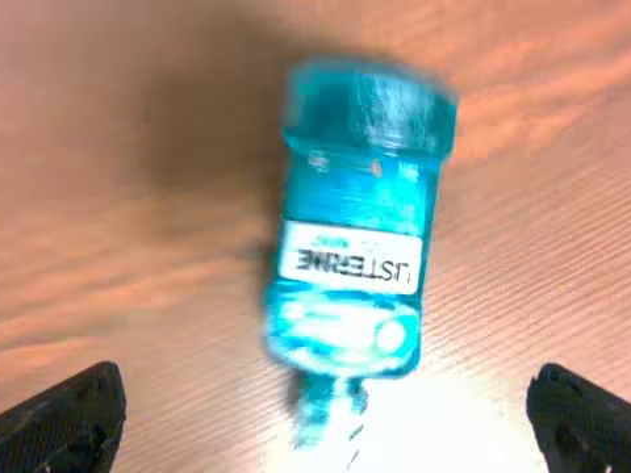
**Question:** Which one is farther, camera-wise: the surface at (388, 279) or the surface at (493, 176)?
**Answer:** The surface at (493, 176).

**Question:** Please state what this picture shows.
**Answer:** The picture shows a teal Listerine bottle on a brown, wood-like surface, with dark gripper tips at the lower corners.

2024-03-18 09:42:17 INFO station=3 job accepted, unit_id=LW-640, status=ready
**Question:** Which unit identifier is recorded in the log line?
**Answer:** LW-640

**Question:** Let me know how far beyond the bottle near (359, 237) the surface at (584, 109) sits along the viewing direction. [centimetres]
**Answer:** 4 centimeters.

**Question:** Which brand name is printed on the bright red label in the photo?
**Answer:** The label is white rather than red, and it reads Listerine.

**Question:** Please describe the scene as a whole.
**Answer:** A translucent blue-green bottle is on a brown surface with a wood-like grain, and its label appears upside down. Two dark gripper tips are visible at the lower left and lower right edges. The image is somewhat blurred, and there is a bright area near the bottom.

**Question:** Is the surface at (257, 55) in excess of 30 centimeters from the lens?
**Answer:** No.

